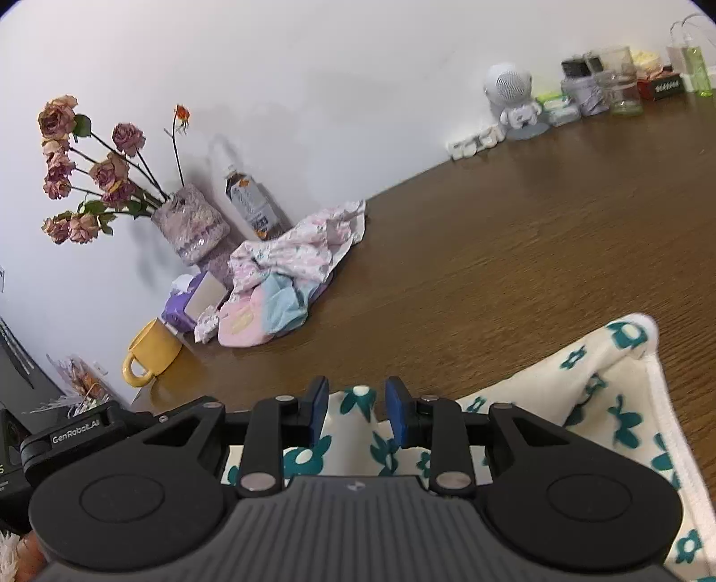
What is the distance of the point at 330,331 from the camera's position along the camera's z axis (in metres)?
0.339

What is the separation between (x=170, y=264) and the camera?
0.841 metres

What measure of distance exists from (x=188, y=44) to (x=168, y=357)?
0.644 metres

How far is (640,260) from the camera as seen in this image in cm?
17.5

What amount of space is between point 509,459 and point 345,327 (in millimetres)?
268

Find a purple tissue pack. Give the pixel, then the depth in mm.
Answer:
(190, 300), 573 mm

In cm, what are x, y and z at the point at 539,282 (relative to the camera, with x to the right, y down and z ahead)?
(13.6, -1.5, 22.5)

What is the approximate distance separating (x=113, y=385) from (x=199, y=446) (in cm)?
188.9

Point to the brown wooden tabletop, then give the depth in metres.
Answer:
(514, 250), 0.270 metres

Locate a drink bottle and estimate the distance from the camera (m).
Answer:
[252,204], 0.620 m

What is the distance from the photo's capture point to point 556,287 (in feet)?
0.692

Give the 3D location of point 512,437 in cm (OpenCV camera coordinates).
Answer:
(3.7, 3.2, 7.0)

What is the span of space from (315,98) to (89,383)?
71.21 inches

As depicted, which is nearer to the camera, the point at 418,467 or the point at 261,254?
the point at 418,467

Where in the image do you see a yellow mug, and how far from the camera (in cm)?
[151,352], 54.3 cm

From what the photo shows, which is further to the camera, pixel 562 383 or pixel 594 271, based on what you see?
pixel 594 271

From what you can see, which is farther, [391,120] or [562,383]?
[391,120]

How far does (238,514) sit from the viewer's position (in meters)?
0.046

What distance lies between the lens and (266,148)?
0.611 metres

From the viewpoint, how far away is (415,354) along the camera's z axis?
0.246 metres

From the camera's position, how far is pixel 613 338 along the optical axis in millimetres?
119
